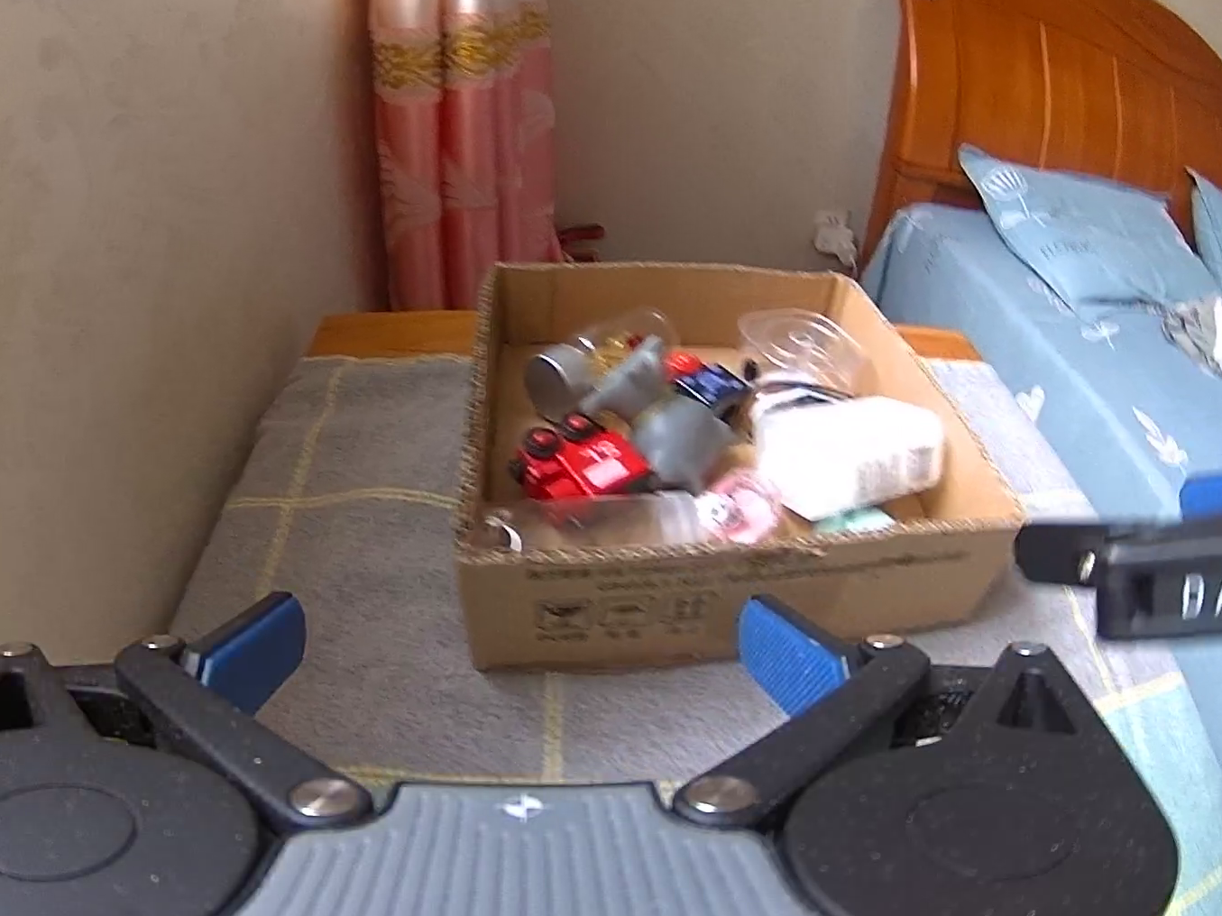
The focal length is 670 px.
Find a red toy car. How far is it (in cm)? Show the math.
Location: (577, 459)
Endpoints: (512, 460), (637, 450)
Size in pixels = √((637 − 512)² + (460 − 450)²) = 125 px
Physical size ≈ 6.0 cm
Distance = focal length × physical size / size in pixels = 670 × 6.0 / 125 = 32.2 cm
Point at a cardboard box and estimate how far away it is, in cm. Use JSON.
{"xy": [638, 606], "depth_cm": 24.7}
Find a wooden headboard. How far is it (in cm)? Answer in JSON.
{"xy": [1028, 60], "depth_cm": 90.3}
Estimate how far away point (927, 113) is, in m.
0.989
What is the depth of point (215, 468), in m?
0.371
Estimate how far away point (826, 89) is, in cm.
113.6
